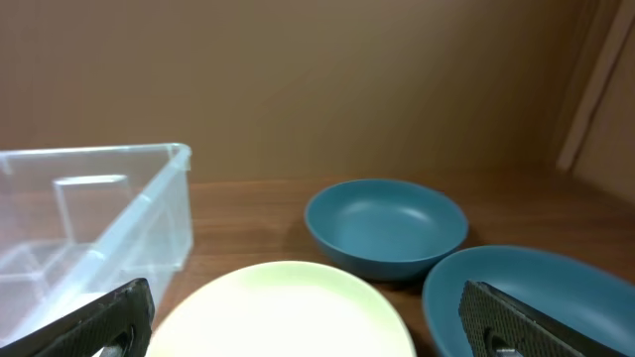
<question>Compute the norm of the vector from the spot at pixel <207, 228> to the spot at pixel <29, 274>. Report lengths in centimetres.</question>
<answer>21.5 centimetres</answer>
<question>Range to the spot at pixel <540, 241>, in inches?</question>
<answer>16.8 inches</answer>
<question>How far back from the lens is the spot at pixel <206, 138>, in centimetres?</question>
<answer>59.1 centimetres</answer>
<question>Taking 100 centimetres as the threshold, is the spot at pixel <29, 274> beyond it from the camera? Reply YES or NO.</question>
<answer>NO</answer>
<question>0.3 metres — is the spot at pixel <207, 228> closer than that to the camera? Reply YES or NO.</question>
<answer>NO</answer>
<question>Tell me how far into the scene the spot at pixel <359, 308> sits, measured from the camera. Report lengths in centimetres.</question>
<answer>29.3 centimetres</answer>
